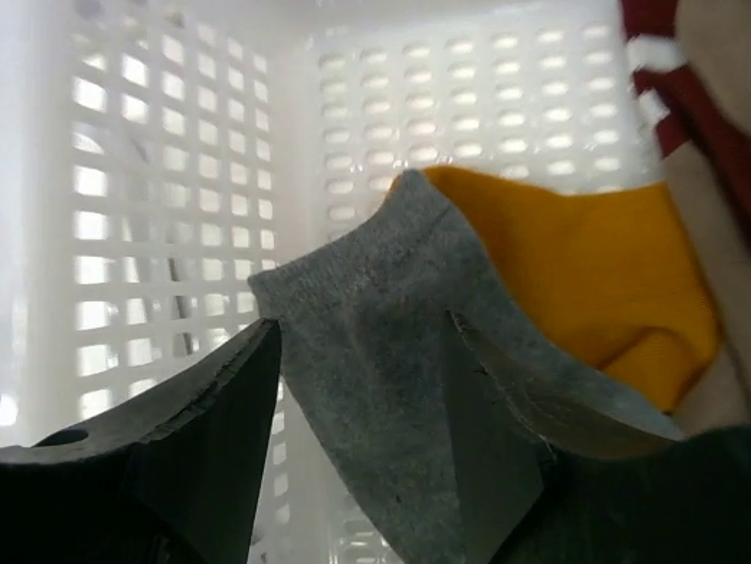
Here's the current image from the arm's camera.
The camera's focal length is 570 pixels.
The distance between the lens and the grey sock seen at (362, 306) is 171mm.
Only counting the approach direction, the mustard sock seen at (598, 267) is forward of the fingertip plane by 33mm.
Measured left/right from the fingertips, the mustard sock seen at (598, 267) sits 76mm right.
